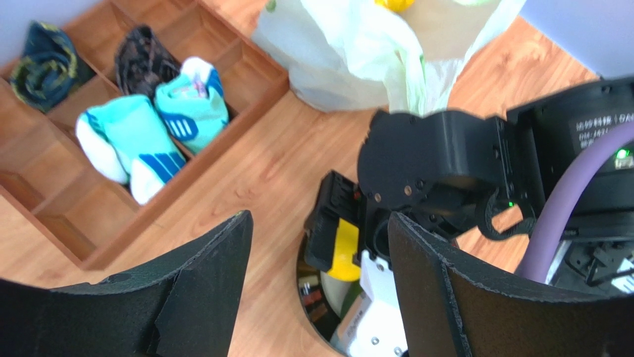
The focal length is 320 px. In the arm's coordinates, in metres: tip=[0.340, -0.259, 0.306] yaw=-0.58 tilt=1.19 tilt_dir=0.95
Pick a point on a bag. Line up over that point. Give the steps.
Bag: at (346, 46)
Spot straight below the gripper: (298, 262)
Gap right in the picture: about 0.030 m
Gap up in the picture: about 0.171 m
Picture right, in the arm's axes = (cos(yaw), sin(yaw)) = (cos(-0.58), sin(-0.58)) = (0.836, -0.548)
Picture up, in the arm's axes = (-sin(yaw), cos(yaw)) = (0.548, 0.836)
Move = gap right * picture right + gap up * picture up = 0.030 * (0.836, -0.548) + 0.171 * (0.548, 0.836) = (0.119, 0.127) m
Target = tip + move = (0.340, -0.259) + (0.119, 0.127) = (0.459, -0.132) m
Distance to move = sqrt(0.119^2 + 0.127^2) = 0.174 m
Lined up before moving (within 0.02 m)? 0.174 >= 0.02, so no
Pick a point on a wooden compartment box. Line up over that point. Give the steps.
Wooden compartment box: at (80, 207)
Spot straight below the gripper: (298, 262)
Gap right in the picture: about -0.282 m
Gap up in the picture: about 0.062 m
Picture right, in the arm's axes = (cos(yaw), sin(yaw)) = (cos(-0.58), sin(-0.58)) = (0.836, -0.548)
Picture up, in the arm's axes = (-sin(yaw), cos(yaw)) = (0.548, 0.836)
Move = gap right * picture right + gap up * picture up = -0.282 * (0.836, -0.548) + 0.062 * (0.548, 0.836) = (-0.202, 0.206) m
Target = tip + move = (0.340, -0.259) + (-0.202, 0.206) = (0.138, -0.053) m
Distance to move = sqrt((-0.202)^2 + 0.206^2) = 0.289 m
Lined up before moving (within 0.02 m)? 0.289 >= 0.02, so no
